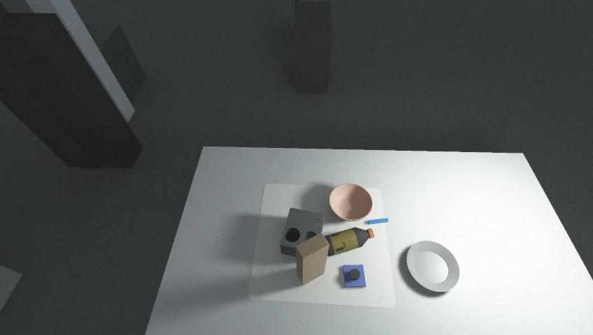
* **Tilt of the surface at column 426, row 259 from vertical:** 90 deg
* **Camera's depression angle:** 53 deg
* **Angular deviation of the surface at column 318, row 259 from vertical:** 0 deg
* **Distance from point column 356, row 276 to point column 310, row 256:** 236 millimeters
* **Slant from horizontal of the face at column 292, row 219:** 0 deg
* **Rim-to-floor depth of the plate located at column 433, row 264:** 18 millimeters
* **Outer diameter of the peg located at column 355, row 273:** 30 millimeters
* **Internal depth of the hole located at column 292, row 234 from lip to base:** 66 millimeters
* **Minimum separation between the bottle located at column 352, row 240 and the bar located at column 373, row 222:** 35 millimeters
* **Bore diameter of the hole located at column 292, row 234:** 47 millimeters
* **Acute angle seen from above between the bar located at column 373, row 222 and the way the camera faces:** 84 deg
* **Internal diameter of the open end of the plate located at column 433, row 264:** 150 millimeters
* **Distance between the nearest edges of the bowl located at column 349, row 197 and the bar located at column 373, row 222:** 20 millimeters
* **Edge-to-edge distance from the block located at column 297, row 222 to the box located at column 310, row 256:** 7 millimeters
